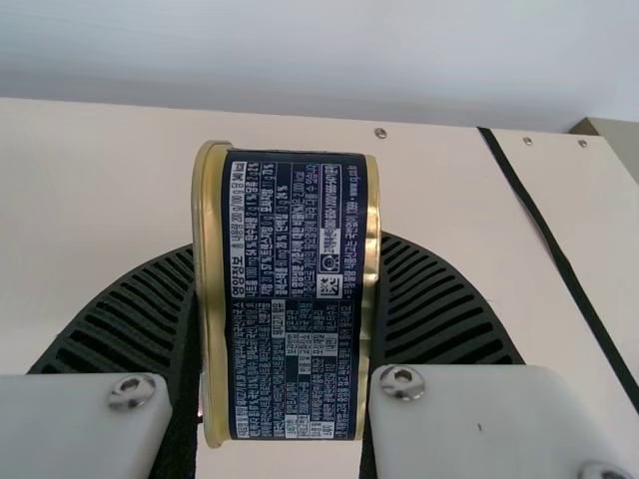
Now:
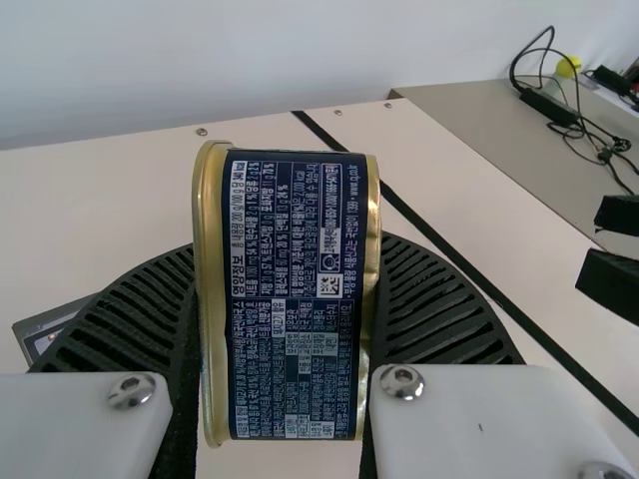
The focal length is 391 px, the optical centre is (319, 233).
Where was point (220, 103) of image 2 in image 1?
[404, 95]
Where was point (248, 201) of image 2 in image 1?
moved
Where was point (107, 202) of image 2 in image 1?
hidden
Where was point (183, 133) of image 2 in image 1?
[362, 129]
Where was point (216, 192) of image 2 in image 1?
moved
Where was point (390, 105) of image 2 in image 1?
[587, 145]
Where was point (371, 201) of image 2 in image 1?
moved
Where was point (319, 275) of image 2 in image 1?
moved
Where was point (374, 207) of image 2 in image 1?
moved
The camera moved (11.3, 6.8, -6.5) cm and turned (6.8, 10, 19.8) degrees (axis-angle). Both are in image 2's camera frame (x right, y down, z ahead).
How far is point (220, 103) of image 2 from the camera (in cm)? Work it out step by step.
Same point in image 1: (404, 95)
Lens distortion: small
Corrected for the turn = (404, 95) rotated by (-6.8, -10, -19.8) degrees = (293, 138)
Parallax in x = 293 − 220 = 73 px
Pixels from centre = 293 − 319 = -26 px
Depth = (focal length × move right − pixels from centre × move ahead) ÷ parallax = (391 × 11.3 − (-26) × (-6.5)) ÷ 73 = (4418.3 − 169) ÷ 73 = 4249.3 ÷ 73 = 58.2 cm
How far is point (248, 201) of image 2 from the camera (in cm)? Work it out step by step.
Same point in image 1: it moved, so can't triangulate
Depth by eye ≈ 9.9 cm
